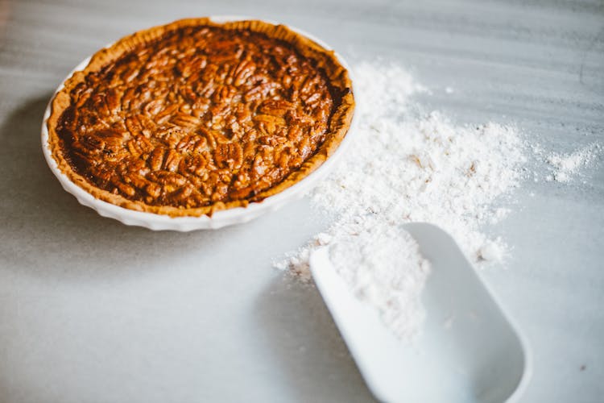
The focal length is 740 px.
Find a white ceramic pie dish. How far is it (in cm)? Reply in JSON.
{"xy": [204, 219], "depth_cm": 57.5}
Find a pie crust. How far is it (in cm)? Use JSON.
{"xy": [200, 117], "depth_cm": 66.2}
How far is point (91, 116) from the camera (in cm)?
66.0
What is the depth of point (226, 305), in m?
0.594
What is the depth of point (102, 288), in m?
0.604
